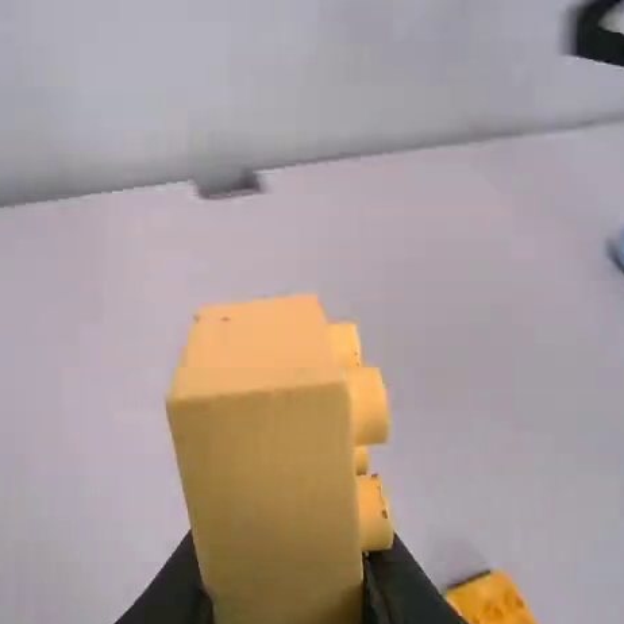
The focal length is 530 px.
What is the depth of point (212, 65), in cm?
44.8
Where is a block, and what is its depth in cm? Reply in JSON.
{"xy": [266, 408], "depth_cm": 5.3}
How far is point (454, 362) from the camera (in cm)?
43.6
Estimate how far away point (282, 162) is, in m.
0.568
